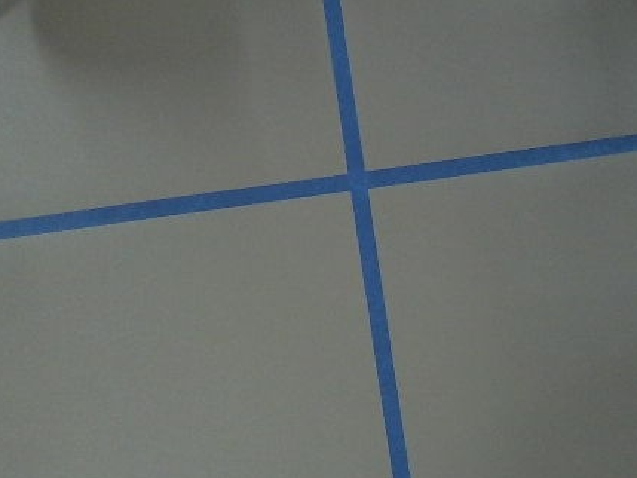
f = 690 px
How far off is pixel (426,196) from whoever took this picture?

39.3 centimeters.

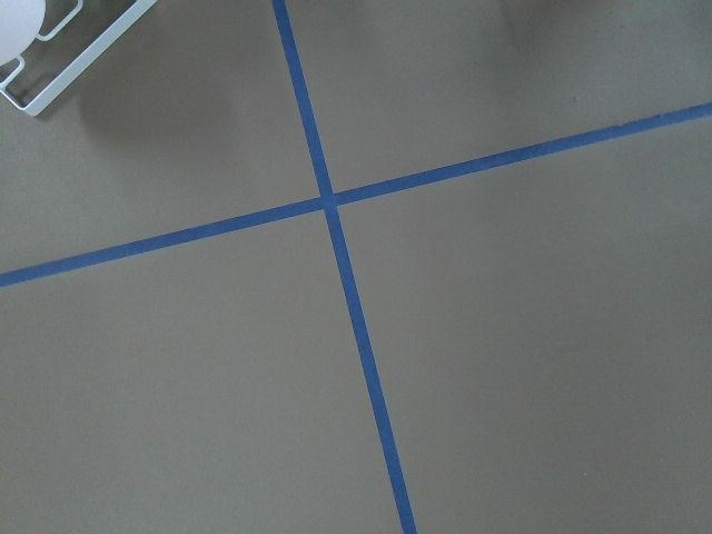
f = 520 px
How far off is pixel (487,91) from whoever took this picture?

39.9 centimeters.

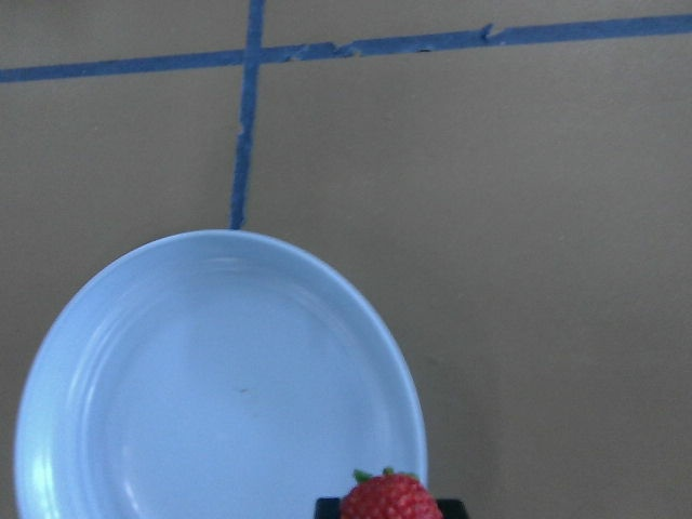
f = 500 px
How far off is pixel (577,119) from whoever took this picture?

23.5 centimeters.

